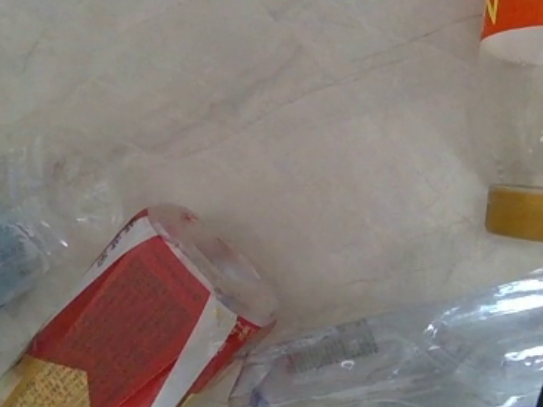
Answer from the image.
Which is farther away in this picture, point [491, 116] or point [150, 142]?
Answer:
point [150, 142]
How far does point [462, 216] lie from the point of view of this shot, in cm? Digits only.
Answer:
25.2
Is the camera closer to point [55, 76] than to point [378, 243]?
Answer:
no
